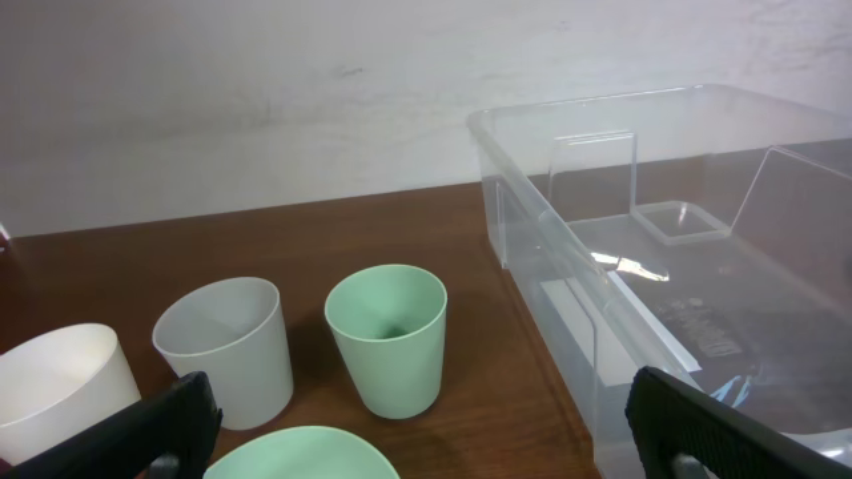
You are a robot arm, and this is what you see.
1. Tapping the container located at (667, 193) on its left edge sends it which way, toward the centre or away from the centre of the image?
away from the centre
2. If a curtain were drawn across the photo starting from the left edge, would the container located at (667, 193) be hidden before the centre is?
no
